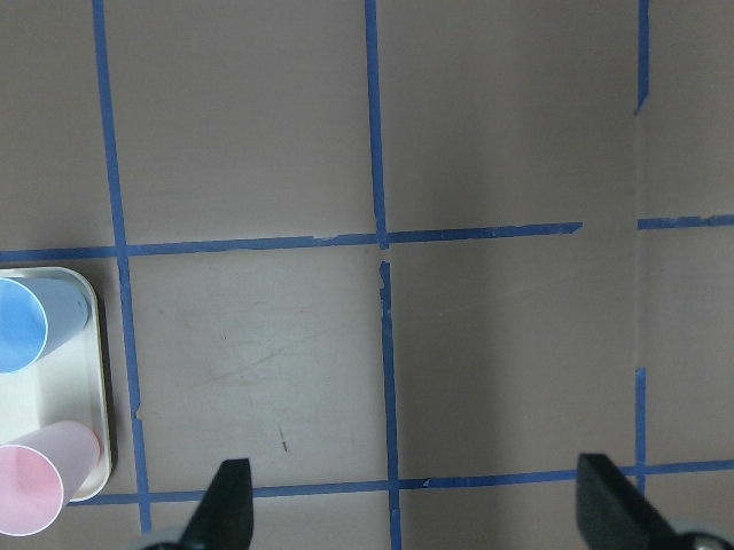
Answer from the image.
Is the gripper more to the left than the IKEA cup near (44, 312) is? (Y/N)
N
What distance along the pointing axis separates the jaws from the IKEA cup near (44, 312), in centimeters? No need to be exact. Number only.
25
